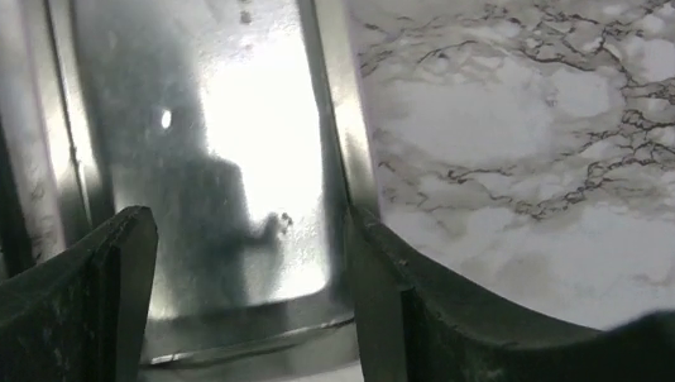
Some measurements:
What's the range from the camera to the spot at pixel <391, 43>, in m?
0.254 m
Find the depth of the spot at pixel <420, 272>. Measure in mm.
101 mm
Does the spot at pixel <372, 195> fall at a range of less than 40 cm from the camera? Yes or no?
yes
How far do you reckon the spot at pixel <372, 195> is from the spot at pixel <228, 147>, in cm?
6.7 cm
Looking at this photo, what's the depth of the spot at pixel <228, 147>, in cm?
23.6 cm
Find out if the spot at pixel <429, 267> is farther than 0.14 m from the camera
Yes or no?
no
